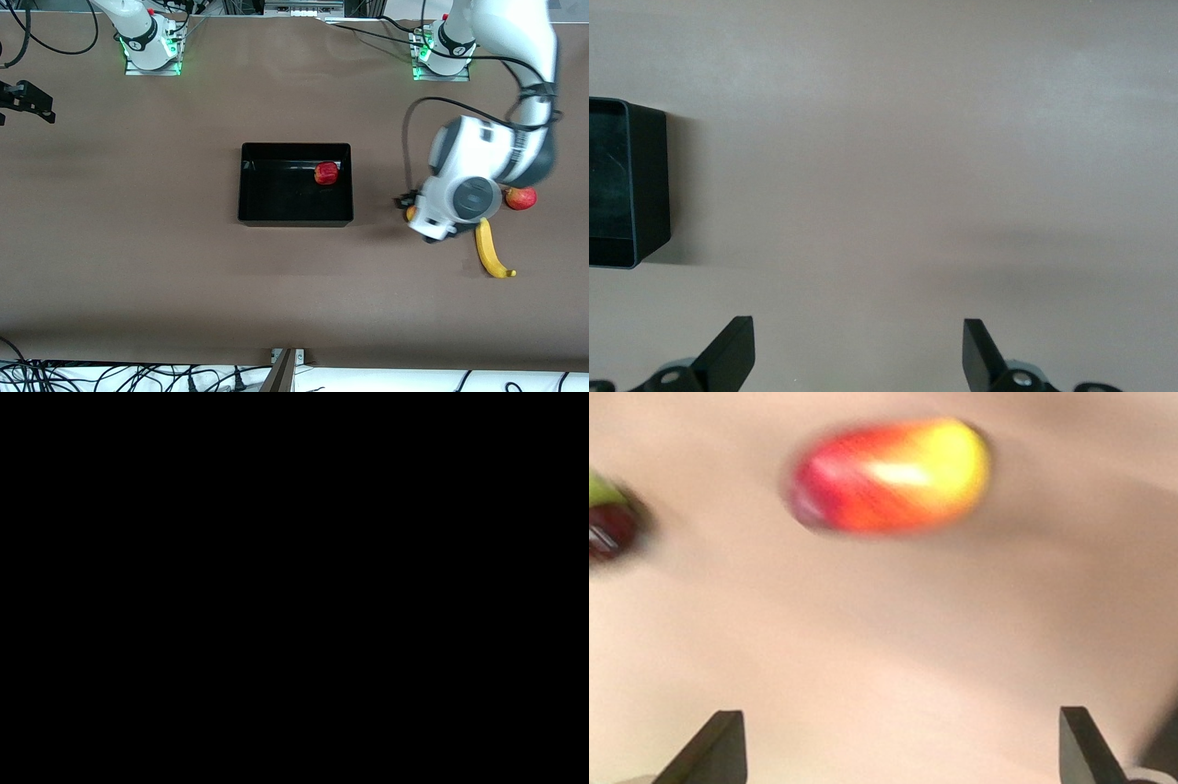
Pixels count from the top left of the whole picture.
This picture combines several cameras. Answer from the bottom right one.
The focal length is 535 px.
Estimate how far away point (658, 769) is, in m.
0.548
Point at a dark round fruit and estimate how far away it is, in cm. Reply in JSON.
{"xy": [591, 529], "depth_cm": 36.1}
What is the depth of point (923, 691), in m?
0.416
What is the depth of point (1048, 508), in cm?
33.0
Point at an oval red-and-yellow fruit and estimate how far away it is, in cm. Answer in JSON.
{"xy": [889, 475], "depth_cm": 28.6}
